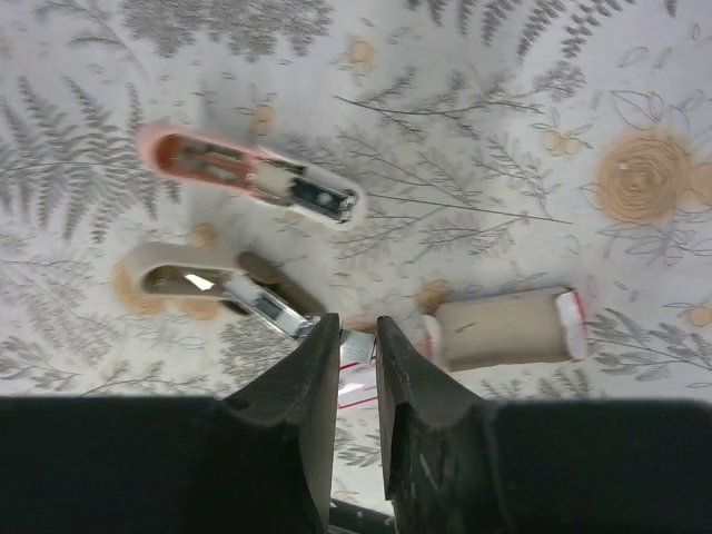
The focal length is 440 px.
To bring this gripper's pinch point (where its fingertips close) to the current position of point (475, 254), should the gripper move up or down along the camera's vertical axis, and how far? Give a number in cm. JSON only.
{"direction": "up", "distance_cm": 2.8}

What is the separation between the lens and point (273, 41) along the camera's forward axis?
8.94 inches

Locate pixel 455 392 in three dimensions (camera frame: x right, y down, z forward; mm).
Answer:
(18, 23, 82)

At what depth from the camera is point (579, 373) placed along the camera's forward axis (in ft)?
0.784

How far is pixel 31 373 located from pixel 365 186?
0.276 m

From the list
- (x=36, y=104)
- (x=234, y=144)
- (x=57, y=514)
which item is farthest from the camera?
(x=36, y=104)

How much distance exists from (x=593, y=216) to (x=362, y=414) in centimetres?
17.2

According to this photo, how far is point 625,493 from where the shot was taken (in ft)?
0.097

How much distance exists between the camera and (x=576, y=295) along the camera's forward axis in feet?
0.723

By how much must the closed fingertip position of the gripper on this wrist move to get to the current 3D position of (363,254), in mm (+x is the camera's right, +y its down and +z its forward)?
(3, -29, 96)

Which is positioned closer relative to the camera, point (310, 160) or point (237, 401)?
point (237, 401)

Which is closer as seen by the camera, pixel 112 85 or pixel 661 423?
pixel 661 423

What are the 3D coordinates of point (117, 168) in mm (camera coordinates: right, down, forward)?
(-146, -62, 259)

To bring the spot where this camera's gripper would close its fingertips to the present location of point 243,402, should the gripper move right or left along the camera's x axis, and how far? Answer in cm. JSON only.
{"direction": "left", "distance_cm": 1.9}

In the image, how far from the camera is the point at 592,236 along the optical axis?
0.221 metres

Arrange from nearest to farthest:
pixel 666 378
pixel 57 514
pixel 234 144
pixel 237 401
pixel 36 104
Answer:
pixel 57 514 < pixel 237 401 < pixel 234 144 < pixel 666 378 < pixel 36 104

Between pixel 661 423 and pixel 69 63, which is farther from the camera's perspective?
pixel 69 63

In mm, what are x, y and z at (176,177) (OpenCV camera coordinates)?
(-81, -42, 191)

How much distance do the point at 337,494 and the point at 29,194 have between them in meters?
0.278

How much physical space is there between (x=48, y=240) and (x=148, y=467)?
1.029ft

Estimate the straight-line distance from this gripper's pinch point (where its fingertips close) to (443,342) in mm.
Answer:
105

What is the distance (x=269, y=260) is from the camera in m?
0.256

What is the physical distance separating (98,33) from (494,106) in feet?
0.729

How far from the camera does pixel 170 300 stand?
10.79 inches

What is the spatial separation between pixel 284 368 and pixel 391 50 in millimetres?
184

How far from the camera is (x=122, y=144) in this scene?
25.5 centimetres

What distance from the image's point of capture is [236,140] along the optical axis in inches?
9.56
